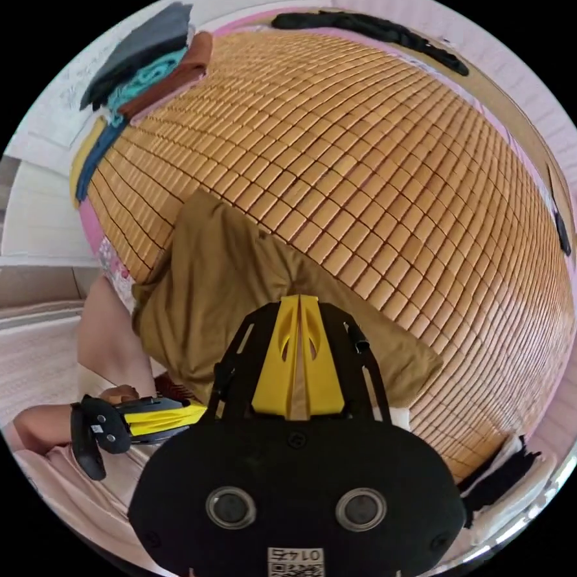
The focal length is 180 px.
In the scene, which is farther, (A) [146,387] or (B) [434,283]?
(A) [146,387]

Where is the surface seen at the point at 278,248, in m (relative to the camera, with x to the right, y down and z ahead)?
(-0.014, -0.051, 0.228)

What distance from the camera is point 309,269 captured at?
22.3 cm

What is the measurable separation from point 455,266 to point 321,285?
206mm

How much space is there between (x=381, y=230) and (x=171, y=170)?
369 mm

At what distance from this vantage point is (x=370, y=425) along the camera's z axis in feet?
0.141

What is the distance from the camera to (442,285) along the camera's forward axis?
0.648ft

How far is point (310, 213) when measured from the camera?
0.226m

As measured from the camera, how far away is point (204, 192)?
0.244 m

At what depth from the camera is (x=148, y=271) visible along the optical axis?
268mm

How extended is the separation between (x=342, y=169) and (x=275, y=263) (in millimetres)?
165

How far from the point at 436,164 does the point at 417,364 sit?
31.8cm

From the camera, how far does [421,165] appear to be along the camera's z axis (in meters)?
0.198

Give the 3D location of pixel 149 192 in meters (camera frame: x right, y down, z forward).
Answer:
(-0.270, -0.187, 0.266)

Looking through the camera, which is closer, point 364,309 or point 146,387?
point 364,309

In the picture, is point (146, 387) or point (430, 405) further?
point (146, 387)

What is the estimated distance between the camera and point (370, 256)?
21.5cm

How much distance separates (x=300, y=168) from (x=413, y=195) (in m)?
0.168

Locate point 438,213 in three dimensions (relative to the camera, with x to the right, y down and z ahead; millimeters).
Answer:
(219, -114, 197)

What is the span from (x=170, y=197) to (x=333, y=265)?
11.55 inches

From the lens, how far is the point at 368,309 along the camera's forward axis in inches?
8.36
